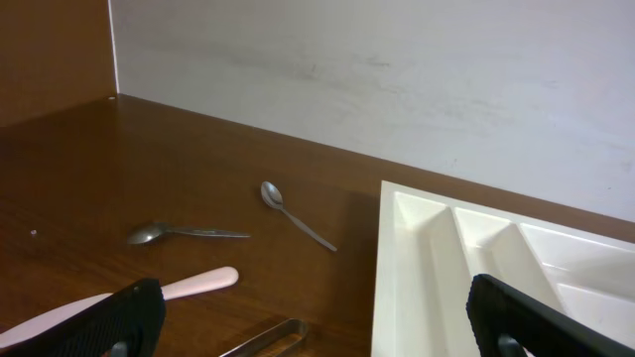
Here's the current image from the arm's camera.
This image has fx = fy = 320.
Query: From the camera's view, is it untrue that the slim silver utensil at (272,196) is not to the right of the steel spoon at (157,228)?
Result: yes
Query: For someone facing the camera, would it be right to tell them the slim silver utensil at (272,196) is on their right compared to the steel spoon at (157,228)?
Result: no
